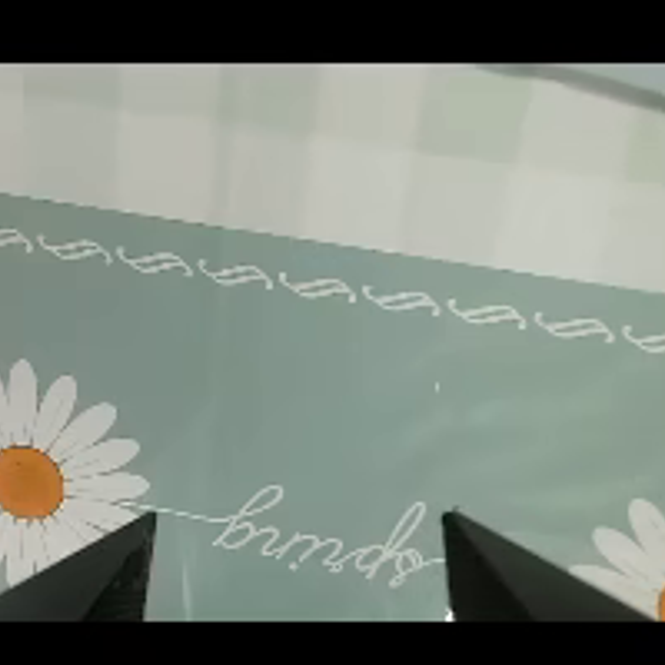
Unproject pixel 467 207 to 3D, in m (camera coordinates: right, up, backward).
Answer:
(0.053, 0.050, -0.312)

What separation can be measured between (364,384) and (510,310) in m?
0.068

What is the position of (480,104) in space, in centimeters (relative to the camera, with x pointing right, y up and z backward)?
(5.6, 8.7, -30.1)

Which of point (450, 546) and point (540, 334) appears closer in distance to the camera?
point (450, 546)

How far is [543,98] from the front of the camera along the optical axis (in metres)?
0.299

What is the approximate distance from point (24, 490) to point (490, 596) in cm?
27.0

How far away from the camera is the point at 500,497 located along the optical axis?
0.337 m

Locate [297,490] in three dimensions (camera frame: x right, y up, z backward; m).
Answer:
(-0.016, -0.073, -0.346)

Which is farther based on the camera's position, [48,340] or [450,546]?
[48,340]

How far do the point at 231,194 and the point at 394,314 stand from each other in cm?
8.4

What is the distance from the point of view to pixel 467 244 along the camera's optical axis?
1.034 feet

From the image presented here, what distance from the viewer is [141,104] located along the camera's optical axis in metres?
0.312

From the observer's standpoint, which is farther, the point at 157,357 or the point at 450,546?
the point at 157,357

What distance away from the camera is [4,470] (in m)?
0.358

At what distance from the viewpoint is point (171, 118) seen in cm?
31.3

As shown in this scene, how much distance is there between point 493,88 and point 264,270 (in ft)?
0.375

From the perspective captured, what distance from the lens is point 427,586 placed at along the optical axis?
348 millimetres

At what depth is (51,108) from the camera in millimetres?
316

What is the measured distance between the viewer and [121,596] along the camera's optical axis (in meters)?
0.160

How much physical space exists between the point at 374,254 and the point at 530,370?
0.269ft

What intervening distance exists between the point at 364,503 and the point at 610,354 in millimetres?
123
